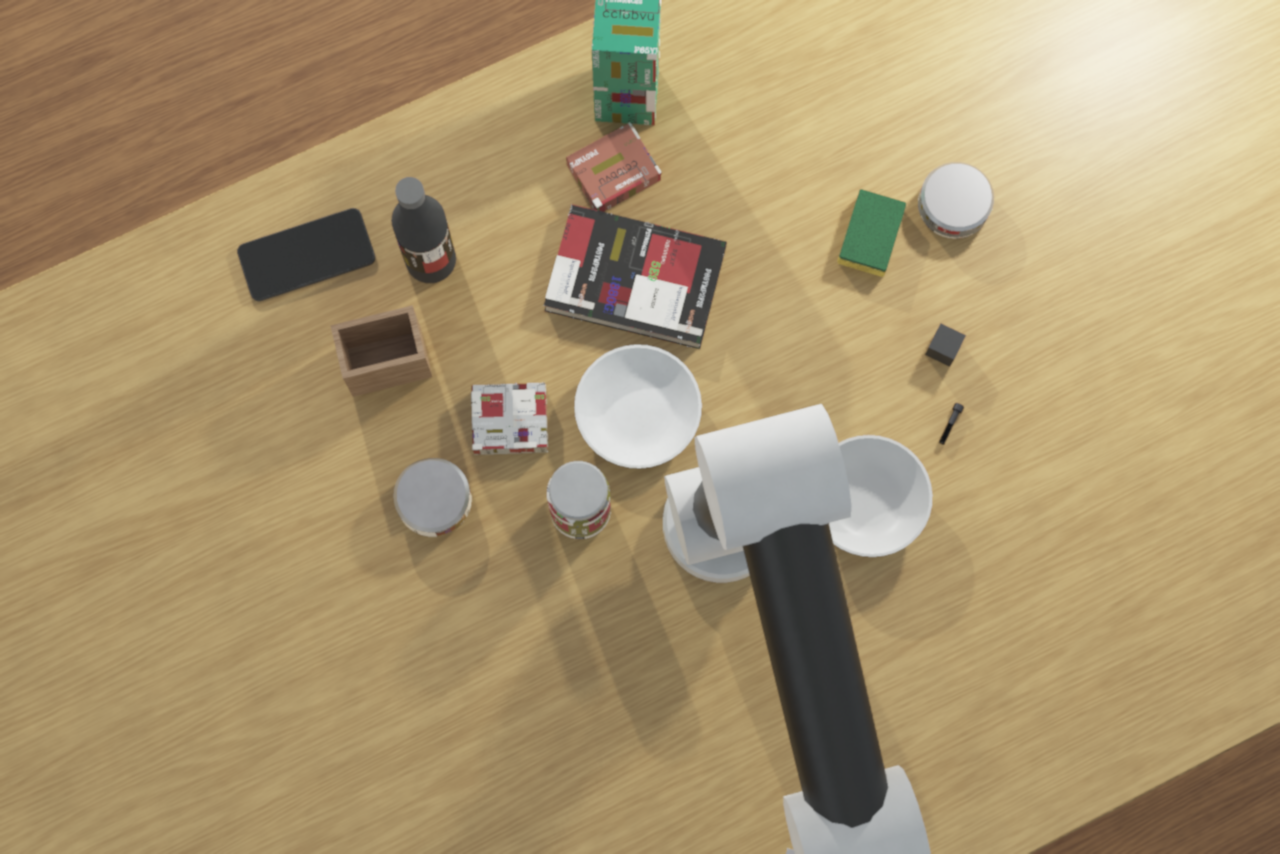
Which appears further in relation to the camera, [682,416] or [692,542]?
[682,416]

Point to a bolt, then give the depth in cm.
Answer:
(951, 422), 230.6 cm

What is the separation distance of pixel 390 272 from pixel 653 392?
338 millimetres

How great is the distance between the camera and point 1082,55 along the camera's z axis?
7.946ft

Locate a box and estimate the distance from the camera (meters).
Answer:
[613, 168], 2.357 meters

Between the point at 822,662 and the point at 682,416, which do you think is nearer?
the point at 822,662

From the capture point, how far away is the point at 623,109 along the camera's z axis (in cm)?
235.8

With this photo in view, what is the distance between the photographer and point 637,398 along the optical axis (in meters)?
2.317

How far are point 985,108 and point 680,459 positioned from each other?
0.562 m

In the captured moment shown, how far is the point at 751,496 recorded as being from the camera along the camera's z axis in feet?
5.441

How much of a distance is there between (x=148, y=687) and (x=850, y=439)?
2.715ft

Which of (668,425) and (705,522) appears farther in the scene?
(668,425)

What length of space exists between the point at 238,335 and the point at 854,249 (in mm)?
718

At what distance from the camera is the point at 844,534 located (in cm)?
227.3

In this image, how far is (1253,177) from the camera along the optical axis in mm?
2387

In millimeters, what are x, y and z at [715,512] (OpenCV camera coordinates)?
(64, 72, 1704)

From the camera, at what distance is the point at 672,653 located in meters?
2.253

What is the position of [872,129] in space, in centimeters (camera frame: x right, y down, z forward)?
(27.6, -35.3, 239.9)

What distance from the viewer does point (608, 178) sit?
2354mm
